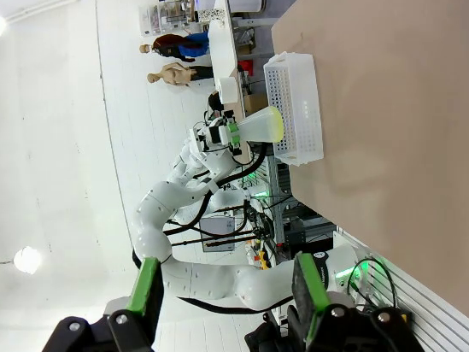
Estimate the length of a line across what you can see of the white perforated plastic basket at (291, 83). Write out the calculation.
True size ≈ 27.5 cm
Edges: (287, 52), (300, 163)
Size in the image = √((300 − 287)² + (163 − 52)²) = 112 px
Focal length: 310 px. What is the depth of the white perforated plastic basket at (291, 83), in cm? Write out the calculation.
Depth = focal length × true size ÷ size in the image = 310 × 27.5 ÷ 112 = 76.1 cm
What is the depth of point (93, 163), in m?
4.18
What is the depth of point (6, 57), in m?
3.68
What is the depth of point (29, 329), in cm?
324.1
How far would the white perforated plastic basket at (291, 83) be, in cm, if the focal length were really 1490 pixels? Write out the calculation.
Depth = focal length × true size ÷ size in the image = 1490 × 27.5 ÷ 112 = 365.8 cm
